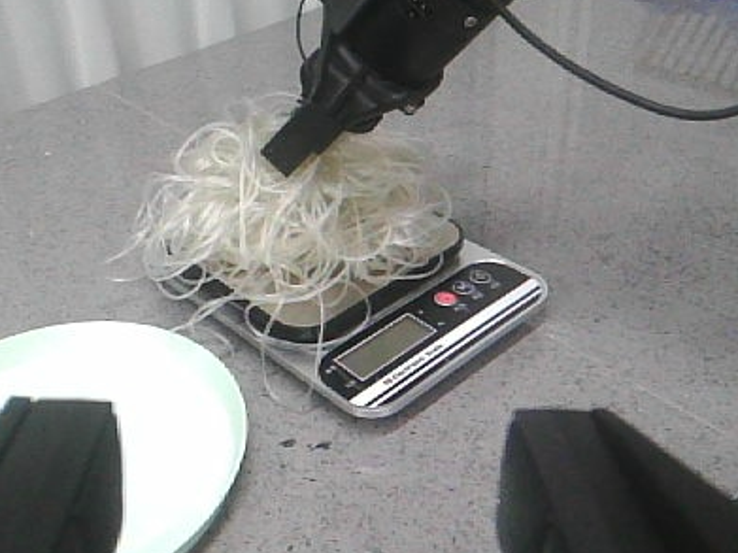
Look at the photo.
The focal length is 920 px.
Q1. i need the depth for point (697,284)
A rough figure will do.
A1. 55 centimeters.

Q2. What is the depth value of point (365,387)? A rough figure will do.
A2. 45 centimeters.

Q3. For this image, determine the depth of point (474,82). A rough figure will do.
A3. 80 centimeters.

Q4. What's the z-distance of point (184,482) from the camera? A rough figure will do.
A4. 42 centimeters.

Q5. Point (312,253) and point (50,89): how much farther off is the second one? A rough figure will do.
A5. 34 centimeters.

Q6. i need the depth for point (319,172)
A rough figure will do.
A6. 47 centimeters.

